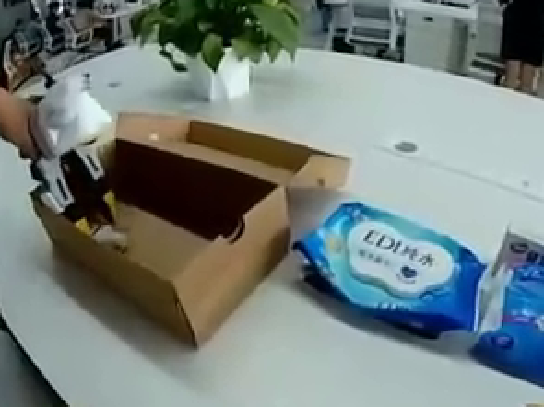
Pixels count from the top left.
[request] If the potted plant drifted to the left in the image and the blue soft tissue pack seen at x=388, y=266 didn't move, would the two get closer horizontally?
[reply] no
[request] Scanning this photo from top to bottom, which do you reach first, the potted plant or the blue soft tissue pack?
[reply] the potted plant
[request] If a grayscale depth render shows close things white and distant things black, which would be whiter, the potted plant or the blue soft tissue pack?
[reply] the blue soft tissue pack
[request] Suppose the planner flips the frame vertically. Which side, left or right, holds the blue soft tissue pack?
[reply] right
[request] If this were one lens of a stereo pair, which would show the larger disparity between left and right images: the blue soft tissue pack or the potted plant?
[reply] the blue soft tissue pack
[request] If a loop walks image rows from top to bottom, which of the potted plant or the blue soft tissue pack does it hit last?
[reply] the blue soft tissue pack
